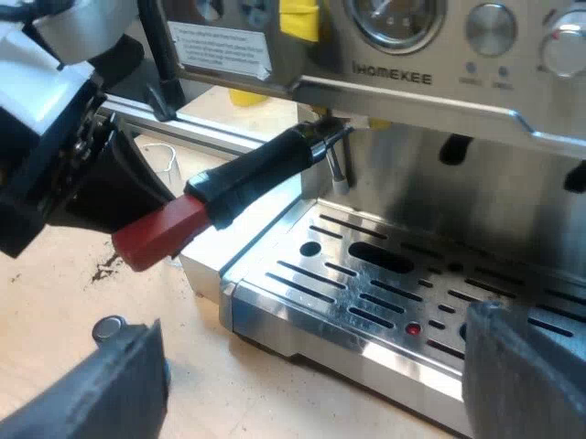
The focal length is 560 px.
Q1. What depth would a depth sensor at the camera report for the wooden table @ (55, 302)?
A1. 535 mm

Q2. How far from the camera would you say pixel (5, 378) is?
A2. 472 mm

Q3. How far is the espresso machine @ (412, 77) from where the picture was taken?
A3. 245 mm

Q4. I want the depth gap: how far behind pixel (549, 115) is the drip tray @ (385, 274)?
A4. 201 mm

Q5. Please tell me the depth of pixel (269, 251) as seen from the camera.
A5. 462 mm

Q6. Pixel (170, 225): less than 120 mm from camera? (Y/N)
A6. N

